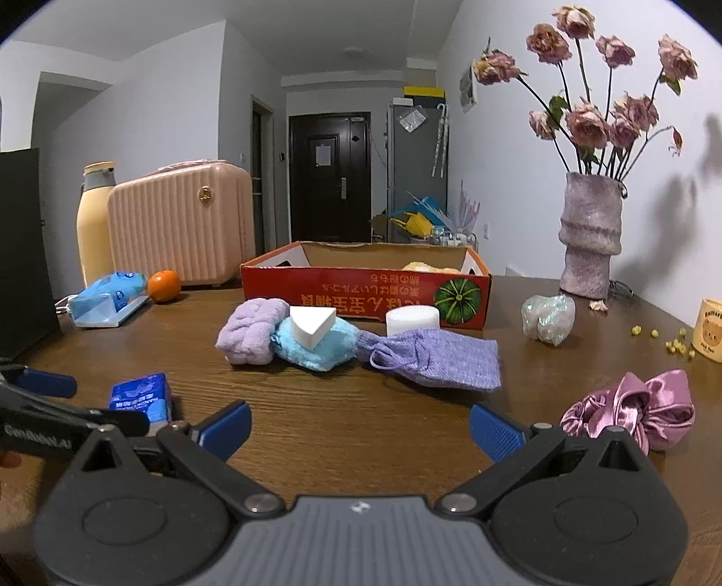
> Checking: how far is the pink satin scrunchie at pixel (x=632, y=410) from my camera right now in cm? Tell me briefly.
16 centimetres, roughly.
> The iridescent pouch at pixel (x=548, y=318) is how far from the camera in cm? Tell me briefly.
It's about 34 centimetres away.
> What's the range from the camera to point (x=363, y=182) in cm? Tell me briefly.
Close to 449 centimetres.
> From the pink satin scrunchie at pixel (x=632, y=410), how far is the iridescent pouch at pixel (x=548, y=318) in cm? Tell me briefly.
~19 centimetres
